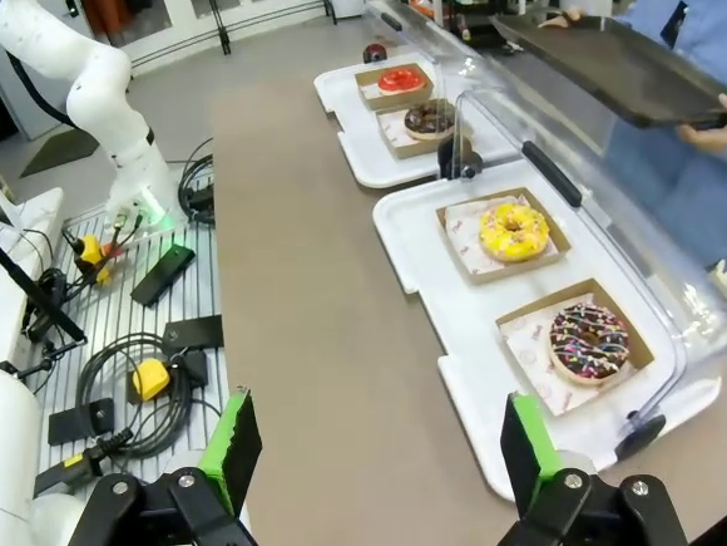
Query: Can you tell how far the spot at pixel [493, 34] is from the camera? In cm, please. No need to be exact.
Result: Approx. 288 cm
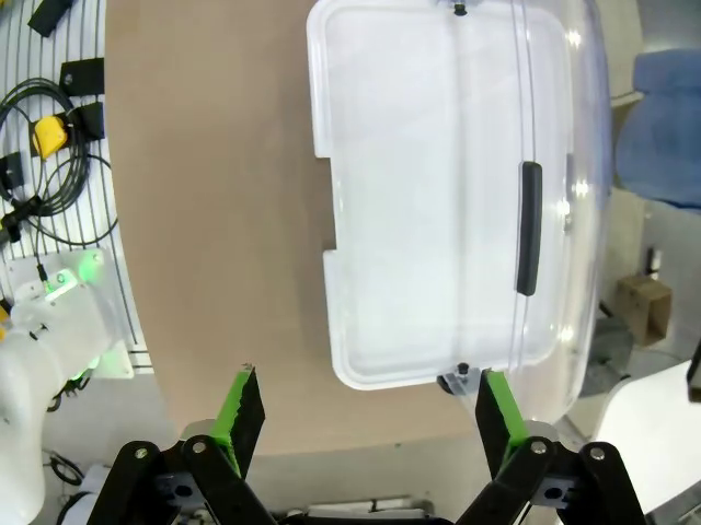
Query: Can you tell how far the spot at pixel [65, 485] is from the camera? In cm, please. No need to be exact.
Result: Approx. 166 cm
